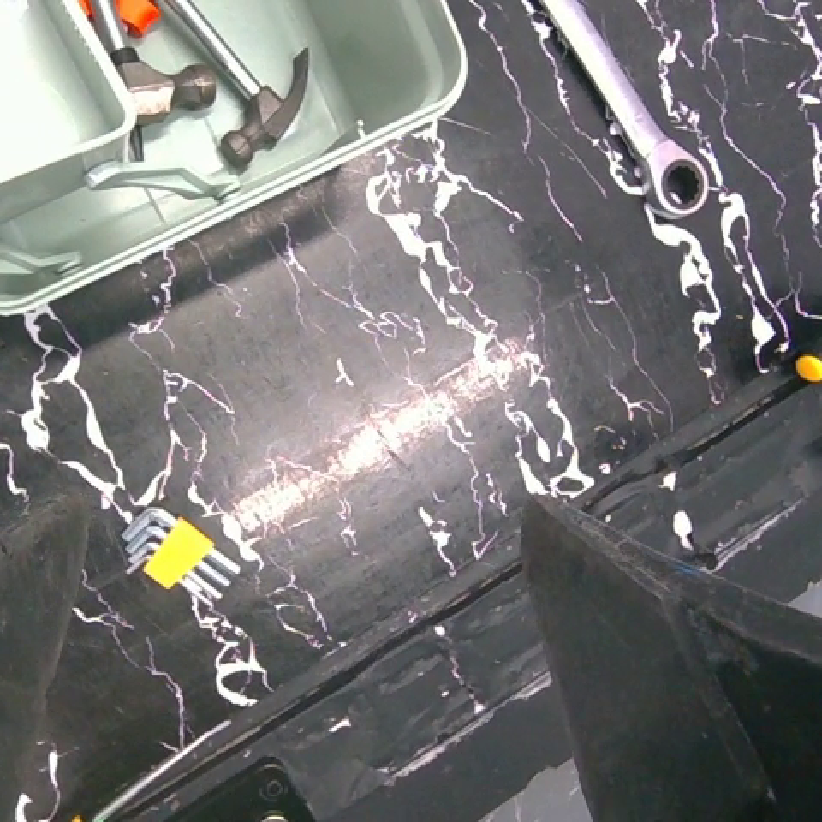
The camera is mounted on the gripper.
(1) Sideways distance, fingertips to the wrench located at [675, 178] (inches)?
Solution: 8.5 inches to the right
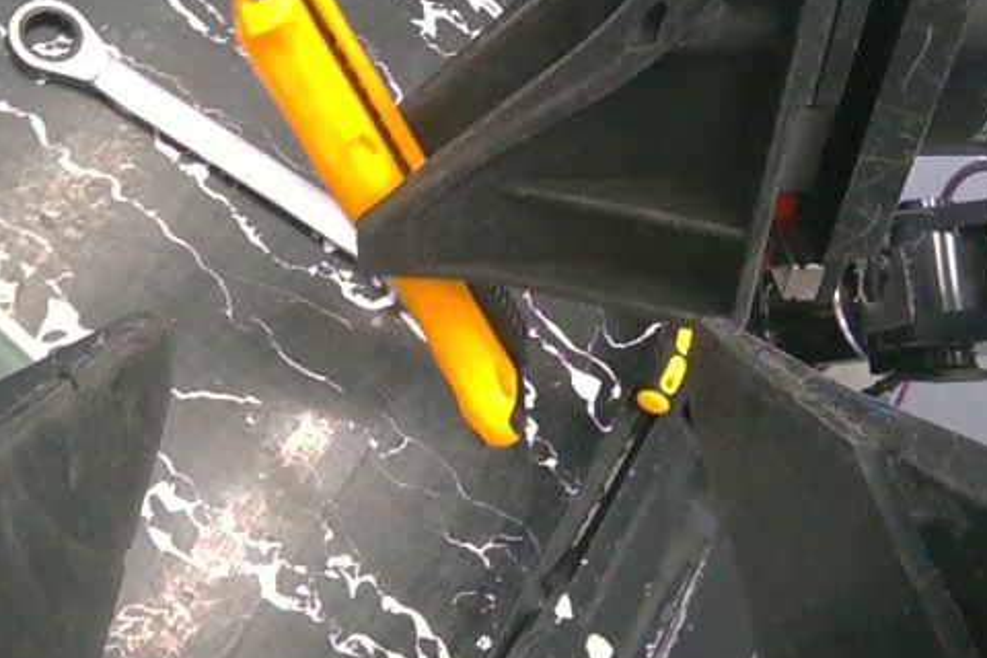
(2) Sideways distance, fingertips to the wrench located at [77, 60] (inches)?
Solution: 6.0 inches to the left
